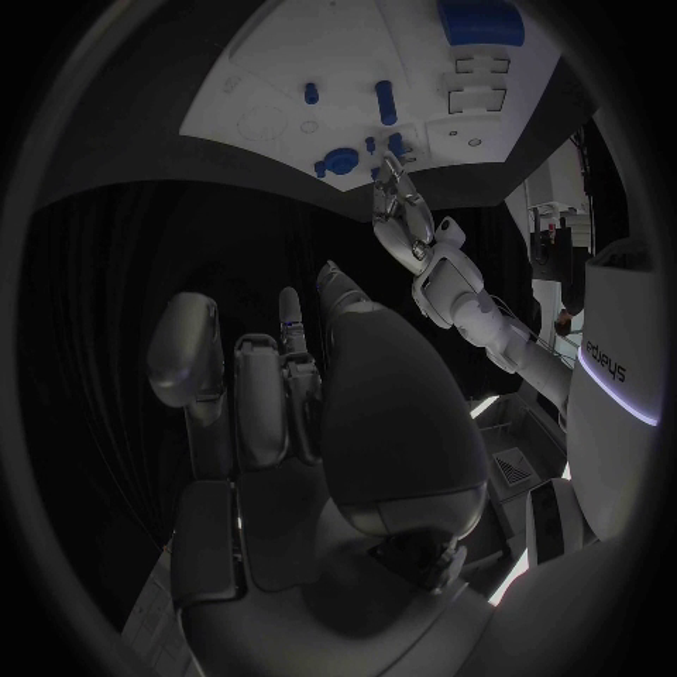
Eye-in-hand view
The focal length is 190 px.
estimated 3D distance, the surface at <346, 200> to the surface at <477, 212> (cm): 118.1
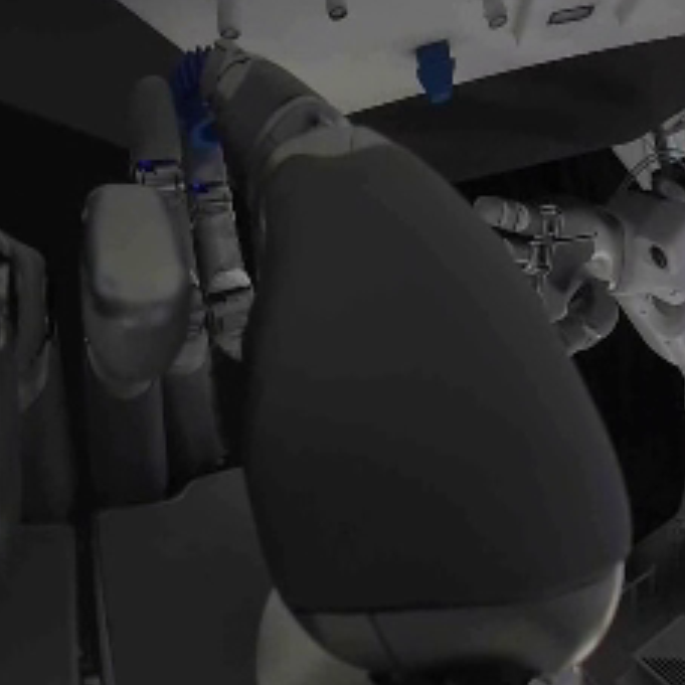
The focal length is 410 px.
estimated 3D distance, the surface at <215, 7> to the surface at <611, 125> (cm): 50.2
